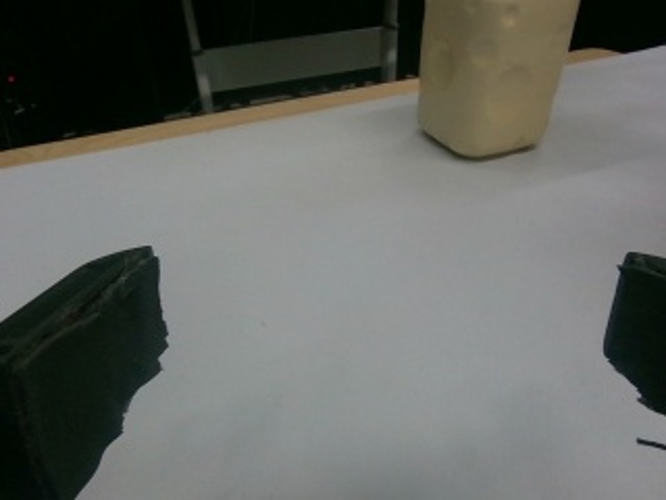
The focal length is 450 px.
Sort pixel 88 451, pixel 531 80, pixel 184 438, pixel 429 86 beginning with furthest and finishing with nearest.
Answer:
pixel 429 86, pixel 531 80, pixel 184 438, pixel 88 451

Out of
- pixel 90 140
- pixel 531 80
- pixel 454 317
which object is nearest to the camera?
pixel 454 317

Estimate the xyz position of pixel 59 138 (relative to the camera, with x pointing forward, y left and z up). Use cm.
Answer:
(161.5, 97.2, 39.6)

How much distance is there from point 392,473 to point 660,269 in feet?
0.372

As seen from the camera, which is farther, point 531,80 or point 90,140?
point 90,140

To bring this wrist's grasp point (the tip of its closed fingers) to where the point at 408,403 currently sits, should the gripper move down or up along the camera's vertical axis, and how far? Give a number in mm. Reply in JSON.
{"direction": "down", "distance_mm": 53}

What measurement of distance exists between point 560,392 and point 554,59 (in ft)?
0.768

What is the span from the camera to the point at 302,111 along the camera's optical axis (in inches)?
18.59

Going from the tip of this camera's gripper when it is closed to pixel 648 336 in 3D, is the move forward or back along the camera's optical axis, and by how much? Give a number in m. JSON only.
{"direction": "back", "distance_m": 0.034}

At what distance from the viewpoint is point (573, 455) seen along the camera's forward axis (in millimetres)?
157

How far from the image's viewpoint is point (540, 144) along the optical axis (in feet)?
1.180

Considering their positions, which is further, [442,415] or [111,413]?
[442,415]

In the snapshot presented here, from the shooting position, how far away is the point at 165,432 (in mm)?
171

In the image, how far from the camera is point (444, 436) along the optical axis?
16.5 cm

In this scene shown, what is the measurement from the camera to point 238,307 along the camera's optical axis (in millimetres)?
224

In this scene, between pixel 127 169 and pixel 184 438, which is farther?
pixel 127 169

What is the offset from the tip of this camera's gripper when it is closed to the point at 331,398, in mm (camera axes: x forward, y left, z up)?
(67, 12, -52)

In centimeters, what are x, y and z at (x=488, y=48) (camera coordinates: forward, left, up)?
(28.6, -9.9, 12.8)

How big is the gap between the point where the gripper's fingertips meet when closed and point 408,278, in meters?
0.126

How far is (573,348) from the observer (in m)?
0.194

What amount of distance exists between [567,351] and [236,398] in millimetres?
142

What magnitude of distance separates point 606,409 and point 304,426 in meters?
0.116

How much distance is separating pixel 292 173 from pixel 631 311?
0.895 feet

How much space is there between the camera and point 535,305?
0.216 metres

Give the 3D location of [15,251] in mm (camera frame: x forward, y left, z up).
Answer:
(268, 187, -1)

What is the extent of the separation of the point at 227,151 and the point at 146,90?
57.40 inches

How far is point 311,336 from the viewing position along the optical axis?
0.677ft
